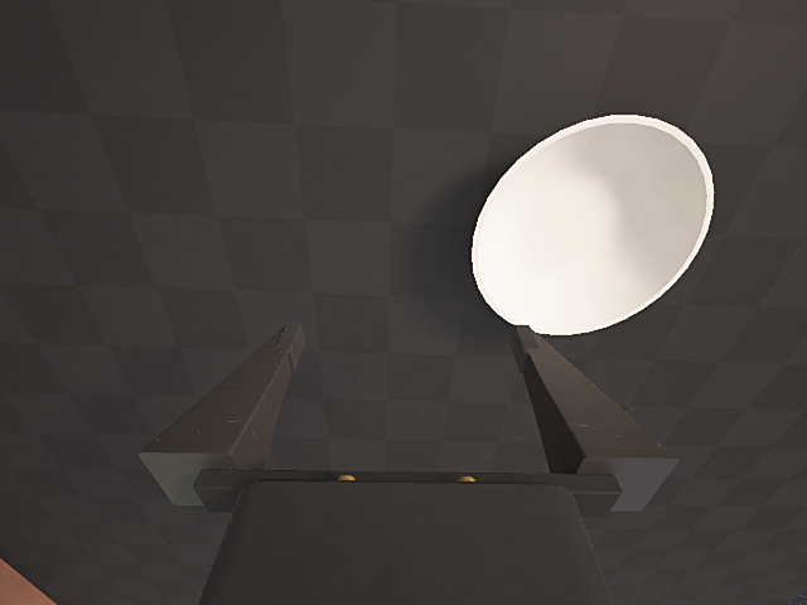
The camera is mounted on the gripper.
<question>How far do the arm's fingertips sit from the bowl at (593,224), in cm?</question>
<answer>About 12.9 centimeters</answer>
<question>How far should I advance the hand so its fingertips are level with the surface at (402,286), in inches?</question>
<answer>About 2.6 inches</answer>
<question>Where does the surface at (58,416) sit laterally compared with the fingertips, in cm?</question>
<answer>Left: 28.8 centimeters</answer>
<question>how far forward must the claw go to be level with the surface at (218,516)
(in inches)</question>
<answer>About 2.1 inches</answer>
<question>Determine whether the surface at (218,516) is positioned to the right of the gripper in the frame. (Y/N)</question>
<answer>N</answer>
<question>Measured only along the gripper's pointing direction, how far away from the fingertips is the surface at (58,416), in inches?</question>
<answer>About 2.2 inches</answer>
